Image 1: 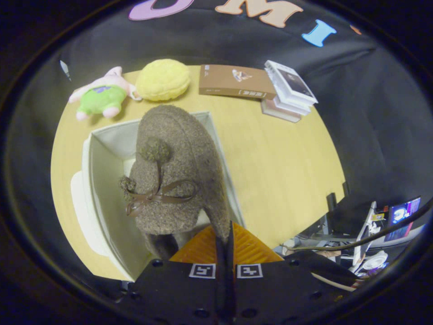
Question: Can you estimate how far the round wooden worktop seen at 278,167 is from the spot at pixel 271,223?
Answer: approximately 0.196 m

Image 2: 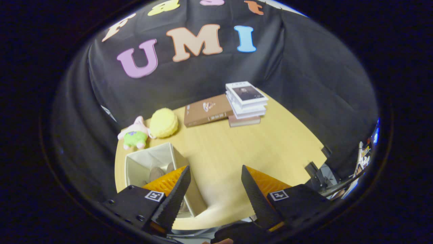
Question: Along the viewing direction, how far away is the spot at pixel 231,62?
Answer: approximately 0.710 m

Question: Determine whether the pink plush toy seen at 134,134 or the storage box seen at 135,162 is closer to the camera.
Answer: the storage box

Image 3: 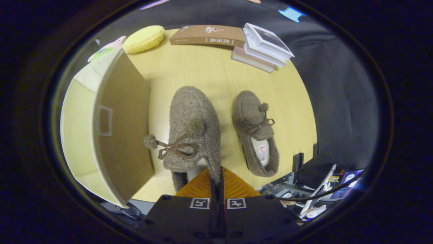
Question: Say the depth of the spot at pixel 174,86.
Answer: approximately 0.258 m

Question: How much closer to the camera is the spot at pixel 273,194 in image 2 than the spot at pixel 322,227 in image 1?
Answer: 0.891 m

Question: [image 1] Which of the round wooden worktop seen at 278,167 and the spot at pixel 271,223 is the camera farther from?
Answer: the round wooden worktop seen at 278,167

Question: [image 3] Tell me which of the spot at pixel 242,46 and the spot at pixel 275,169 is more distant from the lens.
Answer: the spot at pixel 242,46

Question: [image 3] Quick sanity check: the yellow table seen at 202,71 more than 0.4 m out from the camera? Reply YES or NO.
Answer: NO

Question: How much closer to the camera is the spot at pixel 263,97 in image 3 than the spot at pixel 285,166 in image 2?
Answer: 0.054 m

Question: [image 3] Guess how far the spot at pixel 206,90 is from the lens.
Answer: approximately 0.277 m

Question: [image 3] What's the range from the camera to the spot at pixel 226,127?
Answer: approximately 0.273 m

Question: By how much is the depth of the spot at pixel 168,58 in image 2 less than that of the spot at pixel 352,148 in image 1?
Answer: 0.220 m

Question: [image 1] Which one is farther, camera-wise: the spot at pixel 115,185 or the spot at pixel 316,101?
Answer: the spot at pixel 316,101

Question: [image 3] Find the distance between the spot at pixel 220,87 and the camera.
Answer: approximately 0.288 m

